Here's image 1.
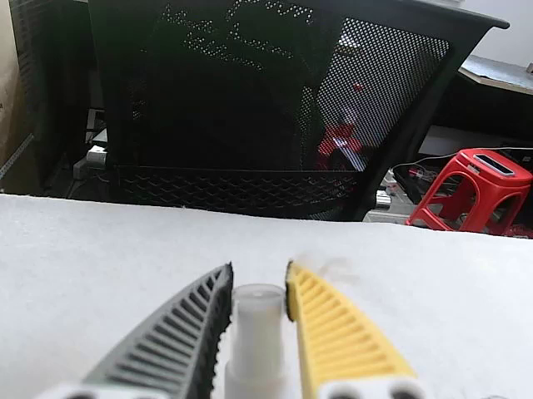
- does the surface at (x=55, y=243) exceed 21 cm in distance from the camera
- yes
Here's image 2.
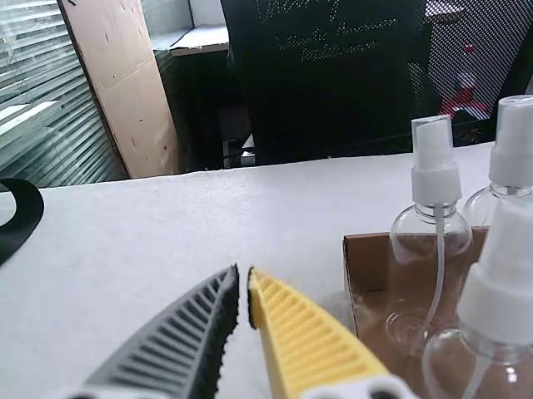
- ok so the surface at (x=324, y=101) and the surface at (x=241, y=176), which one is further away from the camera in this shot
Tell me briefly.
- The farther one is the surface at (x=324, y=101).
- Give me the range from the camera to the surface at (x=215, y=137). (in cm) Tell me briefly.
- Approximately 174.8 cm.
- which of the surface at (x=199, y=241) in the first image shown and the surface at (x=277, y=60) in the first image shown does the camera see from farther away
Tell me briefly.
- That would be the surface at (x=277, y=60) in the first image shown.
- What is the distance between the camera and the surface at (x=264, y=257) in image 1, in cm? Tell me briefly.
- Estimated at 35.4 cm.
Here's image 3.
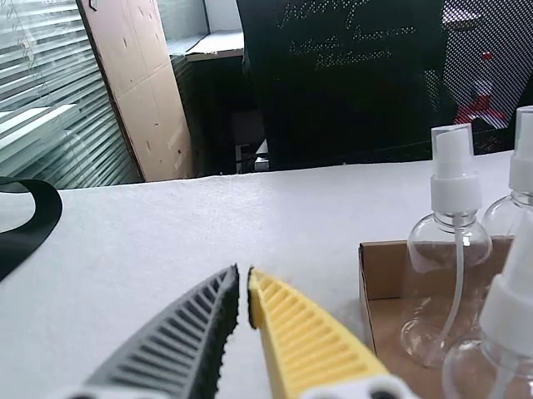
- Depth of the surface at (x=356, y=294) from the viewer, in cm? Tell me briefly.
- 31.6 cm.
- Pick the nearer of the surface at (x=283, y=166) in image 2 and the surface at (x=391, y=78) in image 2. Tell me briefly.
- The surface at (x=283, y=166) in image 2, I think.
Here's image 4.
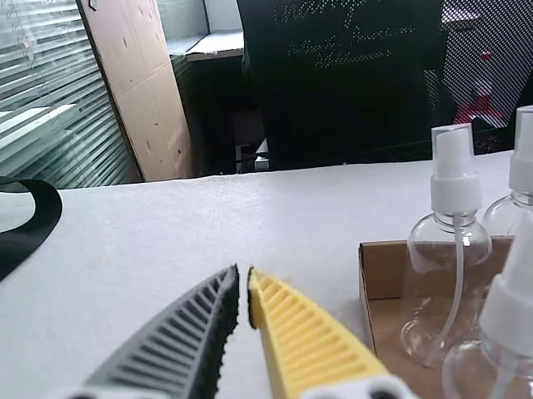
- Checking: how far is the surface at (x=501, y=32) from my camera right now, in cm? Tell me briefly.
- 56.5 cm or so.
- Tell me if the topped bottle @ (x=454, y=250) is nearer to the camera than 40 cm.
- yes
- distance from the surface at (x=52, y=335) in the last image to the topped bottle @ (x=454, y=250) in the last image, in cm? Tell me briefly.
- Around 30.7 cm.
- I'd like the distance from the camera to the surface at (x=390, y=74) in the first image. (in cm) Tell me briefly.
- Roughly 49.2 cm from the viewpoint.
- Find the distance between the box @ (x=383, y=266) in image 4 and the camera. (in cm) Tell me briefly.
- Around 28.0 cm.
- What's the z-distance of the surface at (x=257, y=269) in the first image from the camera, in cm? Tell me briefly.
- Approximately 34.2 cm.
